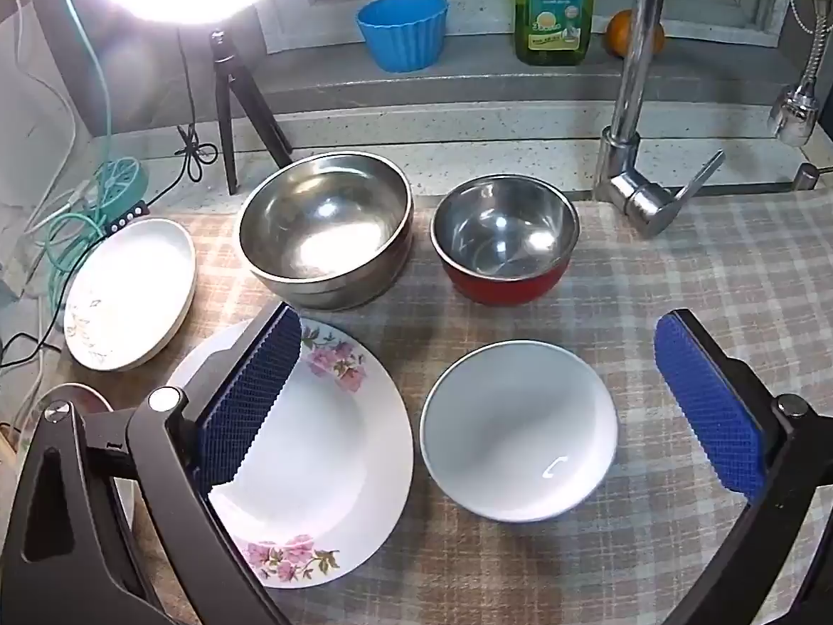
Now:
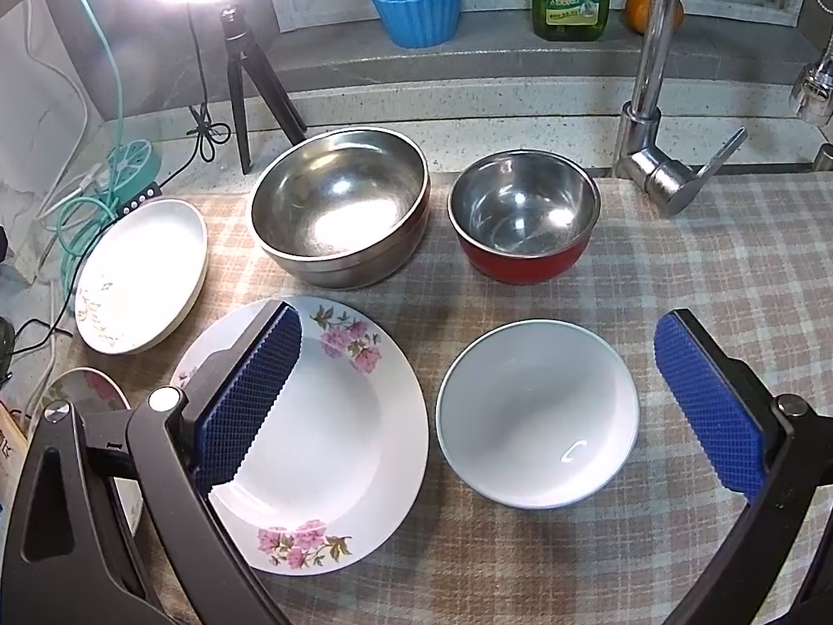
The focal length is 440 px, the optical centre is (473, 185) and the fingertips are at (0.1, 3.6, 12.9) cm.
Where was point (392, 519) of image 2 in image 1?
[378, 534]
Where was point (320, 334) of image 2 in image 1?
[307, 354]
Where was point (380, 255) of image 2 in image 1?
[365, 277]
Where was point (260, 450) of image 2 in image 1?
[255, 459]
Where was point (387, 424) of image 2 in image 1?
[372, 442]
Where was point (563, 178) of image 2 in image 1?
[544, 202]
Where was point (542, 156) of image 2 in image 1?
[523, 180]
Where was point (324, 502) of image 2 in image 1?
[310, 518]
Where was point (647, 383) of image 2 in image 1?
[627, 400]
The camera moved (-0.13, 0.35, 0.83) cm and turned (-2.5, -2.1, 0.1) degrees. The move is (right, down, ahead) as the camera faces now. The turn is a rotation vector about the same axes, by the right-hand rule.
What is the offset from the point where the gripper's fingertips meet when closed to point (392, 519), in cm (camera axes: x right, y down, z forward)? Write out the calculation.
In image 1: (378, 534)
Lens distortion: too large to triangulate
Depth by eye ≈ 19.5 cm
Right of the camera ≈ -4.6 cm
Down from the camera ≈ 19.2 cm
From the fingertips = (right, down, depth) - fingertips = (-4.6, 19.2, 19.5) - (0.1, 3.6, 12.9) = (-4.7, 15.6, 6.6) cm
Is that point where the fingertips would close? no
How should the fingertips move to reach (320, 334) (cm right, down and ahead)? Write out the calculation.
In image 1: (307, 354)
Lens distortion: too large to triangulate
Depth by eye ≈ 28.6 cm
Right of the camera ≈ -10.9 cm
Down from the camera ≈ 10.6 cm
From the fingertips = (right, down, depth) - fingertips = (-10.9, 10.6, 28.6) - (0.1, 3.6, 12.9) = (-11.0, 7.0, 15.7) cm
Is that point where the fingertips would close? no
